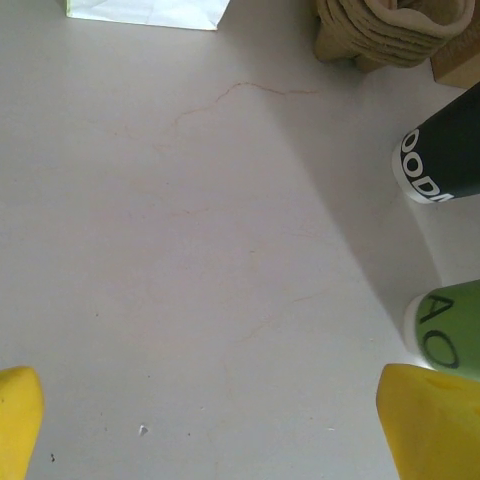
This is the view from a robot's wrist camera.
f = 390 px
**Question:** What's the hand-relative offset to the cup at 465,152?
1) right by 17.5 cm; up by 1.1 cm; forward by 19.4 cm
2) left by 17.5 cm; up by 1.1 cm; forward by 19.4 cm
**Answer:** 1)

